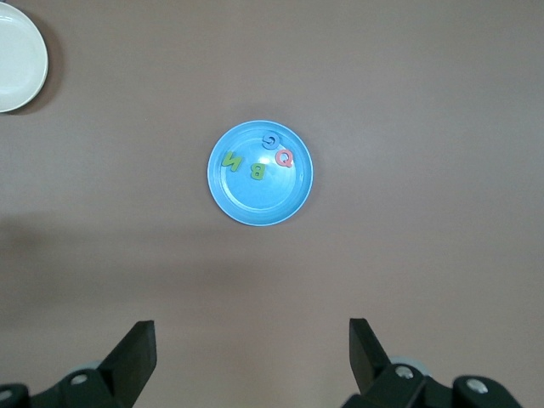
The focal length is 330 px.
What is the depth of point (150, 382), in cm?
67.1
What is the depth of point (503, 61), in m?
0.62
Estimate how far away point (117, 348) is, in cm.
12.3
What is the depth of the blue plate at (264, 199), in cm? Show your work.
Actual span ≈ 20.1 cm
Edge pixels: (260, 120), (260, 226)
Span in the image = 226 − 120 = 106 px
Distance = focal length × actual span ÷ span in the image = 330 × 20.1 ÷ 106 = 62.6 cm
